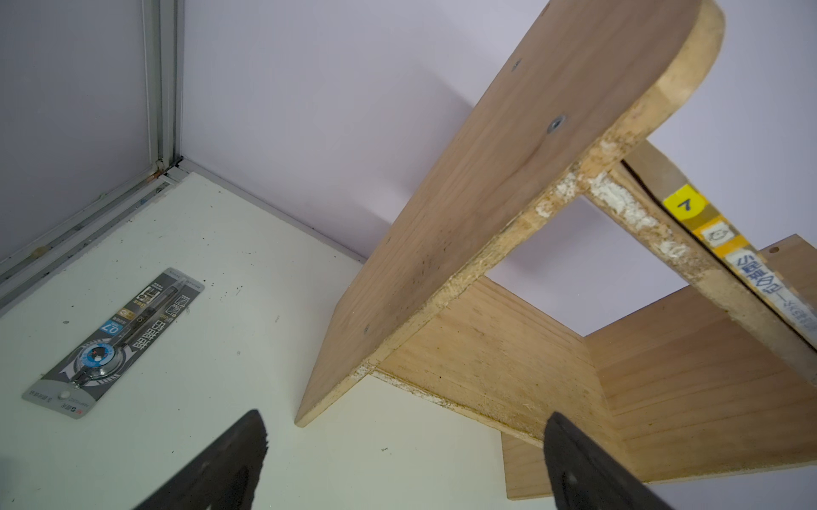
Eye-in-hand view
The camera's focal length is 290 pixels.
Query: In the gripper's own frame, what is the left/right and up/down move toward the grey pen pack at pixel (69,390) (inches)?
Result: left 13.7 inches, then down 6.2 inches
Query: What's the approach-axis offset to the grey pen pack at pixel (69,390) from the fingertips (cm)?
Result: 14.6 centimetres
